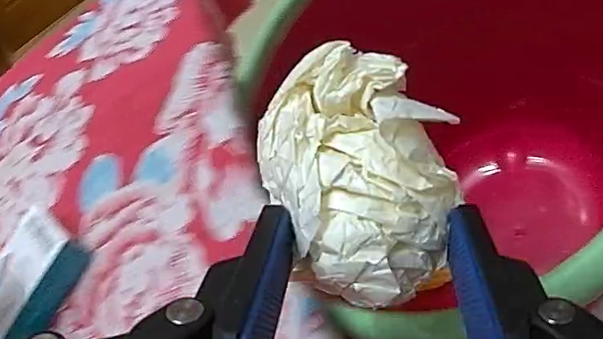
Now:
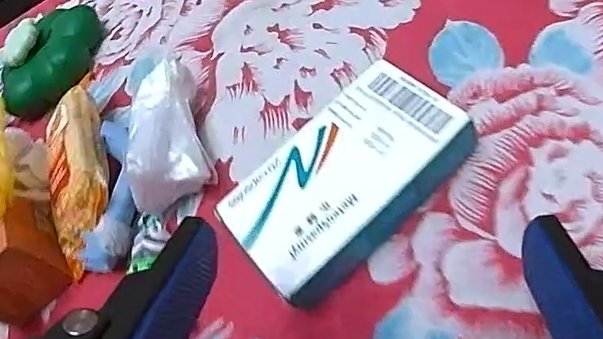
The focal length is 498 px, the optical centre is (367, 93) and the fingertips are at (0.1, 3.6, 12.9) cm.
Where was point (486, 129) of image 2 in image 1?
[98, 243]
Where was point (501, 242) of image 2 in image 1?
[98, 327]
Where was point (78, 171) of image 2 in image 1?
out of view
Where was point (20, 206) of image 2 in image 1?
out of view
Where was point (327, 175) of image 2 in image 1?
[1, 291]
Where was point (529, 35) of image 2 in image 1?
[136, 157]
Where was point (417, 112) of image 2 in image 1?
[40, 241]
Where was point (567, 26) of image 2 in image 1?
[165, 141]
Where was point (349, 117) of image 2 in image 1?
[14, 249]
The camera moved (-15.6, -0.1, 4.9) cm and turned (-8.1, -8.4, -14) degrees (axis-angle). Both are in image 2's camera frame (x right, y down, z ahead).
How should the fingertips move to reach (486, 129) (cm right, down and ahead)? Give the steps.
In image 1: (98, 243)
Lens distortion: too large to triangulate
Depth by eye ≈ 18.8 cm
Right of the camera = (x - centre x) * depth / focal length = (486 - 367) * 18.8 / 498 = 4.5 cm
Down from the camera = (y - centre y) * depth / focal length = (129 - 93) * 18.8 / 498 = 1.4 cm
From the fingertips = (right, down, depth) - fingertips = (4.5, 1.4, 18.8) - (0.1, 3.6, 12.9) = (4.4, -2.2, 5.9) cm
Would the fingertips close on that exact spot? no
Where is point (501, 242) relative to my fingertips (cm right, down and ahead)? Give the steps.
In image 1: (98, 327)
Lens distortion: too large to triangulate
Depth by eye ≈ 15.9 cm
Right of the camera ≈ 4.5 cm
Down from the camera ≈ 5.1 cm
From the fingertips = (right, down, depth) - fingertips = (4.5, 5.1, 15.9) - (0.1, 3.6, 12.9) = (4.4, 1.5, 3.0) cm
Would the fingertips close on that exact spot? no
